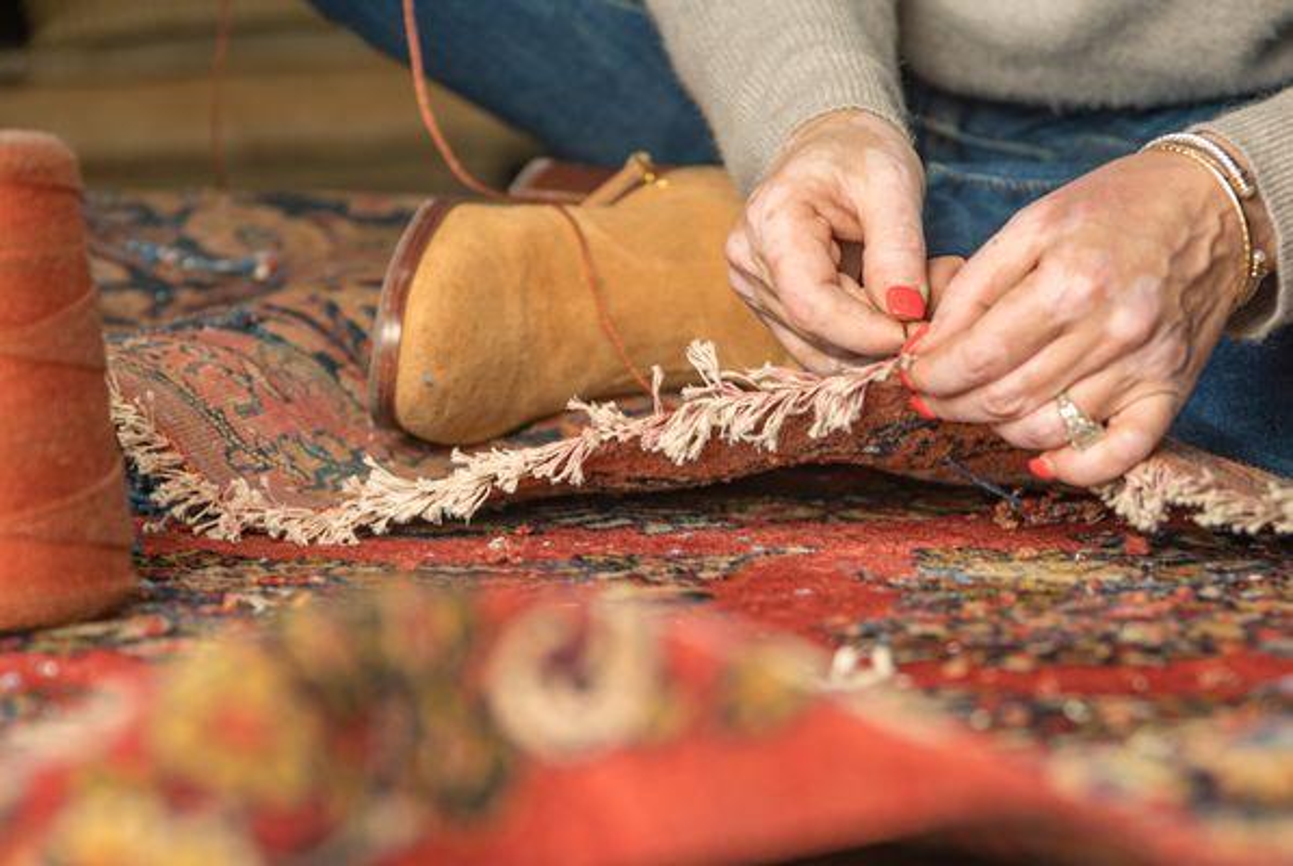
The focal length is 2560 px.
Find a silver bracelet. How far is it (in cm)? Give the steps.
Pixel: (1216, 154)
Edges: (1166, 135), (1255, 187)
Size in pixels = √((1255 - 1166)² + (187 - 135)²) = 103 px
Real size ≈ 3.7 cm
Distance from the camera = focal length · real size / size in pixels = 2560 · 3.7 / 103 = 92.0 cm
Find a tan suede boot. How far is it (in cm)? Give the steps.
Pixel: (540, 304)
Edges: (375, 360), (722, 256)
Size in pixels = √((722 - 375)² + (360 - 256)²) = 362 px
Real size ≈ 15.9 cm
Distance from the camera = focal length · real size / size in pixels = 2560 · 15.9 / 362 = 112.4 cm
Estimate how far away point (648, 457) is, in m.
0.98
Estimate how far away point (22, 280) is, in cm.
81.1
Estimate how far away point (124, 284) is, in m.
1.40
